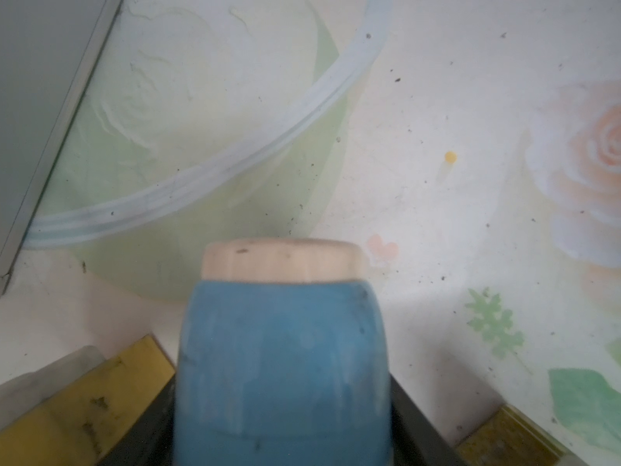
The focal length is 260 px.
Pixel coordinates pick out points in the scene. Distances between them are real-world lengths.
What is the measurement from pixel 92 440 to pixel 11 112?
14.5 centimetres

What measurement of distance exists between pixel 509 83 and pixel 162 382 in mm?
236

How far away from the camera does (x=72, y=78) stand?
0.13 metres

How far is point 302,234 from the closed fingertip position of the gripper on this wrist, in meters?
0.07

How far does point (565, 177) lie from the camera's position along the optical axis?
0.501ft

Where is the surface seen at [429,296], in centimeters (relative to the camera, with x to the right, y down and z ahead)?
(6.3, 3.2, 14.9)

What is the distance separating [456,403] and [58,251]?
0.24 m

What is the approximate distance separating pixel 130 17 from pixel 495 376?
28.4 cm

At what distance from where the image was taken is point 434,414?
14.7cm

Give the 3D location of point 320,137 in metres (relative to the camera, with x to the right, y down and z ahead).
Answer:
(0.005, -0.051, 0.149)

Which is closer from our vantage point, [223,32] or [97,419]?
[97,419]

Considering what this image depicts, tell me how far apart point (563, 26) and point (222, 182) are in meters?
0.20

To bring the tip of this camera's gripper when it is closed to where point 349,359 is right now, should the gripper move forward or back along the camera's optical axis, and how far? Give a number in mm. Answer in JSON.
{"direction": "back", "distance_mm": 33}

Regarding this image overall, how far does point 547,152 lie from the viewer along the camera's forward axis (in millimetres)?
153

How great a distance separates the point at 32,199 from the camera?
0.449 ft

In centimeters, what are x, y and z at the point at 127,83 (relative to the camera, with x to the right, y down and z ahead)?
(-11.2, -8.6, 14.7)

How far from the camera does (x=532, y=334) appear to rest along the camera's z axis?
0.491 feet

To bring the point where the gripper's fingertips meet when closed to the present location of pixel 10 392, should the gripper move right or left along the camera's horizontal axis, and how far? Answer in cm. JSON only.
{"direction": "left", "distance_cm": 8.5}

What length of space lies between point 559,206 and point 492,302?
2.33 inches

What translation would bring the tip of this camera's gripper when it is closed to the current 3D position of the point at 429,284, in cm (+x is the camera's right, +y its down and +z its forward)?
(7.3, -2.2, 5.3)

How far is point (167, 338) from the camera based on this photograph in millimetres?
143

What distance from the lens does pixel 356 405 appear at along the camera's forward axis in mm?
63

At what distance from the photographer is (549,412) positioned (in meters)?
0.15

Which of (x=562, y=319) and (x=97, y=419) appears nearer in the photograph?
(x=97, y=419)
